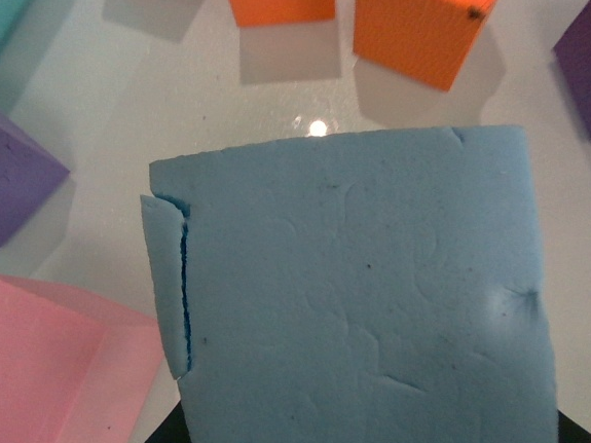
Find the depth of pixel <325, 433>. From the viewpoint of this photo, pixel <325, 433> is 57 millimetres away.
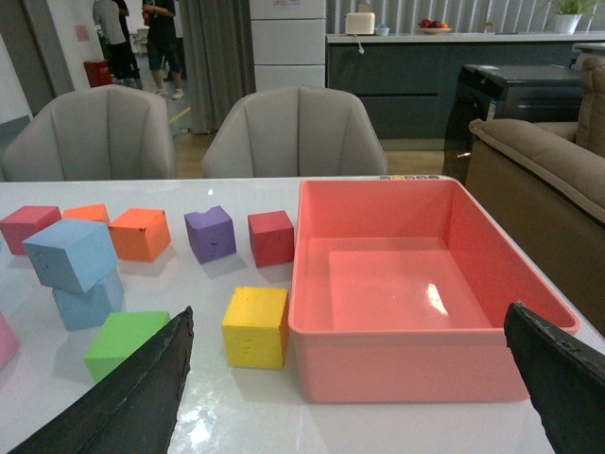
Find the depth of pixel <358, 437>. From the viewpoint of this photo, pixel <358, 437> is 340 millimetres away.
